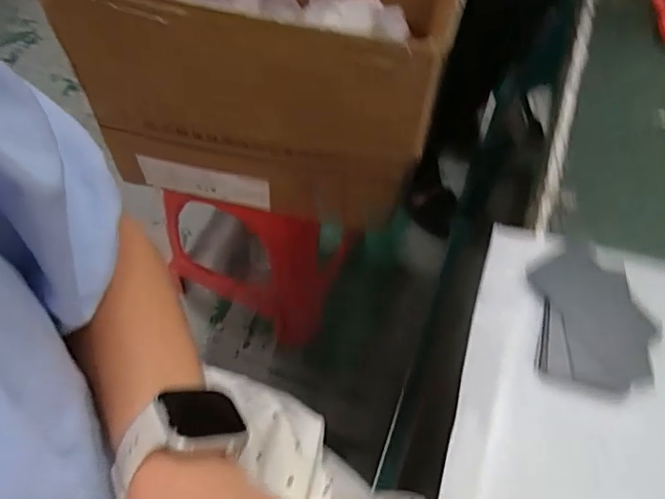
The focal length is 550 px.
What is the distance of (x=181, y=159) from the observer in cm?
70.7

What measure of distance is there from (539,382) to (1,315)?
1.016 feet

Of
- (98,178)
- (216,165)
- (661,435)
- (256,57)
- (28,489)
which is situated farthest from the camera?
(216,165)

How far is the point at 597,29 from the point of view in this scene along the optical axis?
529 millimetres

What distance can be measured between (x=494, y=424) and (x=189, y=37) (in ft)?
1.454

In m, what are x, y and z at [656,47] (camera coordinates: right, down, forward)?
(0.308, -0.191, 0.520)

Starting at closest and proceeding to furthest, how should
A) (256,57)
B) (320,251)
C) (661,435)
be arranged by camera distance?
1. (661,435)
2. (256,57)
3. (320,251)

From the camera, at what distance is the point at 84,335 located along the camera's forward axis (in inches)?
12.07

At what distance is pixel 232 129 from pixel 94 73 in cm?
16.3

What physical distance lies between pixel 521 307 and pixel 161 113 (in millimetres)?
456

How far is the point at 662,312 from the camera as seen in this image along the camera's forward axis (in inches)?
14.77

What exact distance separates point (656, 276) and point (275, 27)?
0.373m

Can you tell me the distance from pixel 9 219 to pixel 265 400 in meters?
0.315

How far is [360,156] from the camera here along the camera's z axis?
643 millimetres

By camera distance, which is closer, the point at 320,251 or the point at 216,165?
the point at 216,165

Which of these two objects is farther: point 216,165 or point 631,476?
point 216,165

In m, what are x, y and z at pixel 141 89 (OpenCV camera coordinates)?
(-0.214, -0.179, 0.610)

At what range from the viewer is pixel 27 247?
236 millimetres

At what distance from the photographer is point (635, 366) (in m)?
0.359

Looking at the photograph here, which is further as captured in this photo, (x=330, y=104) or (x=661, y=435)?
(x=330, y=104)

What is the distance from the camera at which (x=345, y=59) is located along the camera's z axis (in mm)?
507

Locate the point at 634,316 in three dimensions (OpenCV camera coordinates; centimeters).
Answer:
(20.7, 4.6, 37.6)

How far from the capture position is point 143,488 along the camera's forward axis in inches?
9.63
